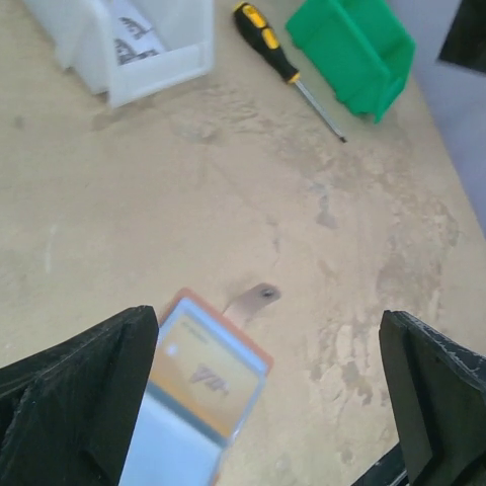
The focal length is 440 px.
Query: what's the forward distance to the screwdriver from the fingertips along the tool axis
In centimeters, please.
Result: 42.5 cm
Query: How far ahead, along the approach direction, is the white bin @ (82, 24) from the gripper fingers? In centimeters, please.
Result: 24.4 cm
Query: Is the screwdriver left or right of the gripper, and by how much? In centimeters, please.
Result: 3.4 cm to the left
